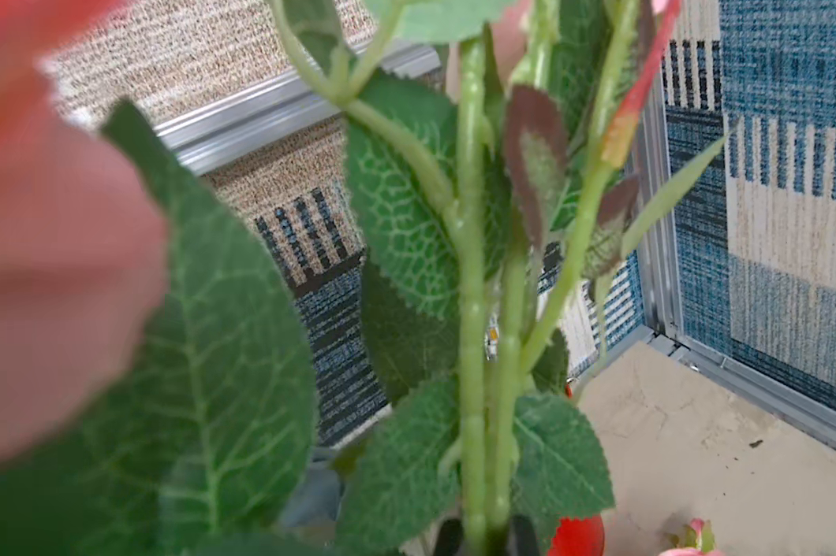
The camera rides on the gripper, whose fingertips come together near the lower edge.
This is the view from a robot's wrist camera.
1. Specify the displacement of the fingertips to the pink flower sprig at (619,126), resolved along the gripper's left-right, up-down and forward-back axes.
right: 22 mm / up: 65 mm / forward: 26 mm
